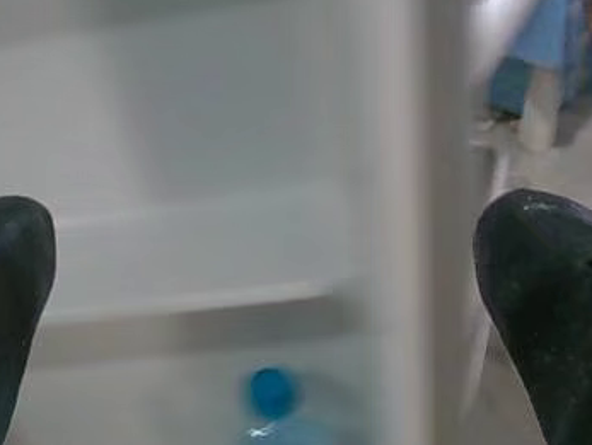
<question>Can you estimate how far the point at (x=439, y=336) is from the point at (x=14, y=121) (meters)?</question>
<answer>0.234 m</answer>
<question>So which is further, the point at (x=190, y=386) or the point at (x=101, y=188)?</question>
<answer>the point at (x=190, y=386)</answer>
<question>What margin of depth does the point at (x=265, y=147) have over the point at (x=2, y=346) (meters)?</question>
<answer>0.274 m</answer>
